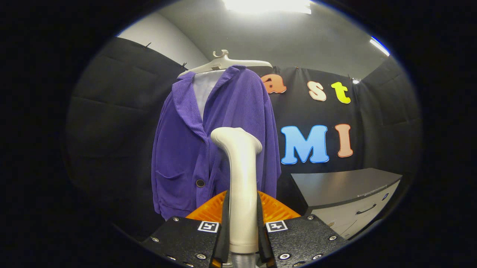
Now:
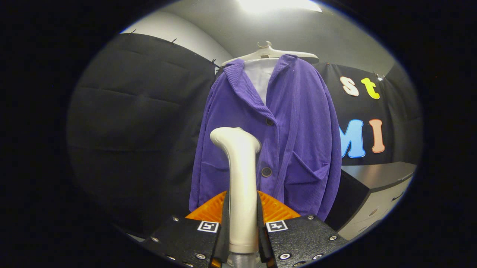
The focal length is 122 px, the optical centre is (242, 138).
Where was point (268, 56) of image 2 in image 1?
[218, 67]
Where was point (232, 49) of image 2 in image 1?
[207, 51]
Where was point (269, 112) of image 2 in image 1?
[202, 131]
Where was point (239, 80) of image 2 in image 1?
[184, 96]
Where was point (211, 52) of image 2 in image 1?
[184, 55]
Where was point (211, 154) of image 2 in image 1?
[162, 163]
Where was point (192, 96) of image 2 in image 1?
[158, 102]
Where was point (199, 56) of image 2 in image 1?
[169, 60]
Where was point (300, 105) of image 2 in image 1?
[232, 121]
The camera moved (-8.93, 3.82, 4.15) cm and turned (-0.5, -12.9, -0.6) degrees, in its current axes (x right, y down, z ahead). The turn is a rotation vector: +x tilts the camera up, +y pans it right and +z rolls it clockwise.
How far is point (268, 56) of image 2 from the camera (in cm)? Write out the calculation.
In image 1: (218, 67)
Lens distortion: too large to triangulate
Depth by eye ≈ 33.1 cm
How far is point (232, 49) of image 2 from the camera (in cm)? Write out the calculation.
In image 1: (207, 51)
Lens distortion: too large to triangulate
Depth by eye ≈ 206.7 cm
